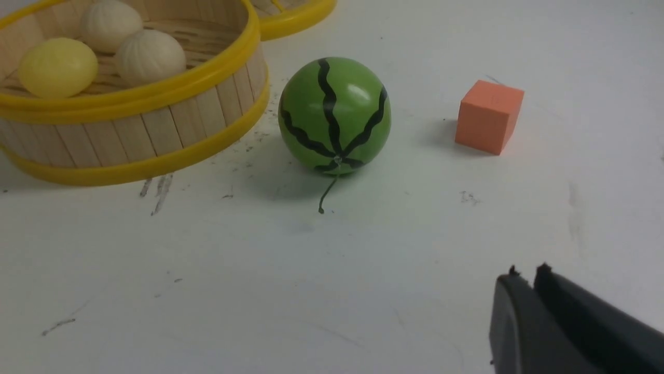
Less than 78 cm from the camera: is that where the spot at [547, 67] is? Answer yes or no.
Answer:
Yes
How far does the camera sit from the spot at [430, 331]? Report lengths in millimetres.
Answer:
I'd estimate 237 mm.
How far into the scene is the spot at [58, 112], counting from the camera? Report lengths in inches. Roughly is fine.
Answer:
Approximately 12 in.
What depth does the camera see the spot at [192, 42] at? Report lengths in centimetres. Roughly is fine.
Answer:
Roughly 43 cm.
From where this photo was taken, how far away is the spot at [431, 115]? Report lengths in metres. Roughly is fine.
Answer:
It's 0.37 m away.
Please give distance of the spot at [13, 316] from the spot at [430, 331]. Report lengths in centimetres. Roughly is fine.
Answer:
The distance is about 22 cm.
